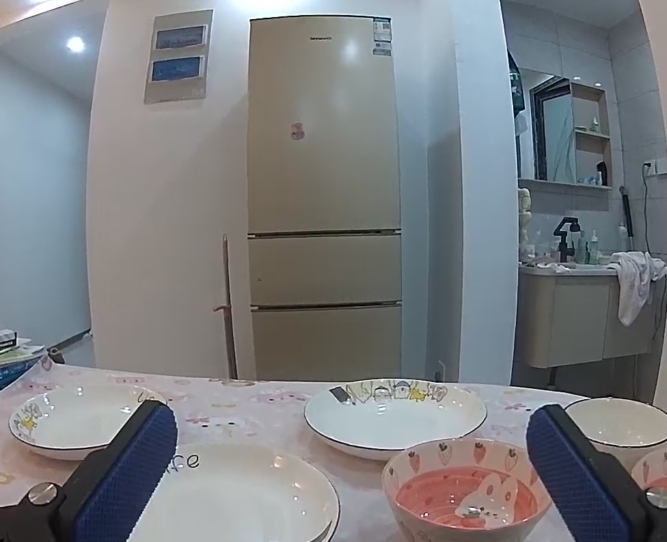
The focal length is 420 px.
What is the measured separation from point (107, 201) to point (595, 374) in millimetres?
2786

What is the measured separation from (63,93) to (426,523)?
4.206 metres

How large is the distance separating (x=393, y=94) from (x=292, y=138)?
0.388 metres

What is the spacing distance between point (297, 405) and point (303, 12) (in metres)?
1.959

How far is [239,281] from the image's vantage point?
66.56 inches

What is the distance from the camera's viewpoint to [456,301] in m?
1.598

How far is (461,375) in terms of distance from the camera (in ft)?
5.089

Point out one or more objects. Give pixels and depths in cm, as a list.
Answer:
- white bowl [620, 426]: 32.2 cm
- pink carrot bowl [463, 501]: 28.6 cm

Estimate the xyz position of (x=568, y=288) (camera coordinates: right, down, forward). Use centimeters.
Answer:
(95.0, 6.4, 151.4)

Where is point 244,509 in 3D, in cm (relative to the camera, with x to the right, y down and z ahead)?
(-7.2, 18.9, 29.2)

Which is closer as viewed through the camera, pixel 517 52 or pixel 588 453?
pixel 588 453

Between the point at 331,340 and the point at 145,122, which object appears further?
the point at 145,122

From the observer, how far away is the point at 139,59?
1785mm

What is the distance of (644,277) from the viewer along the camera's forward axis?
1.462m

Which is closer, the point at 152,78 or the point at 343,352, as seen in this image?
the point at 343,352

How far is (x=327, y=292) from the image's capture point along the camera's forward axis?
1414mm

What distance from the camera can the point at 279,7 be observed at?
181.0 centimetres

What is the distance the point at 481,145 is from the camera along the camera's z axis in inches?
58.23
